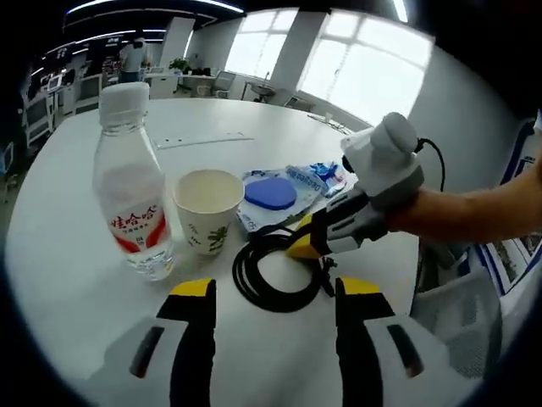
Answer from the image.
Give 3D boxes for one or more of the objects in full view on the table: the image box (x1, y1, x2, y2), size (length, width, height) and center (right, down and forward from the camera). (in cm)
1. white paper cup: [174, 170, 245, 255], [7.1, 6.7, 8.1], [-7.2, 1.5, 19.0] cm

